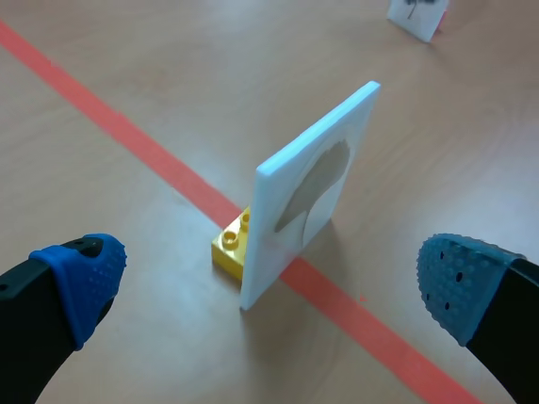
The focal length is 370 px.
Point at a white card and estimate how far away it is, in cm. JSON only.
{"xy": [420, 18], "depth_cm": 36.6}
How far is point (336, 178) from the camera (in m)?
0.192
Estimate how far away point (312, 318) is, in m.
0.201
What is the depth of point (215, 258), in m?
0.214
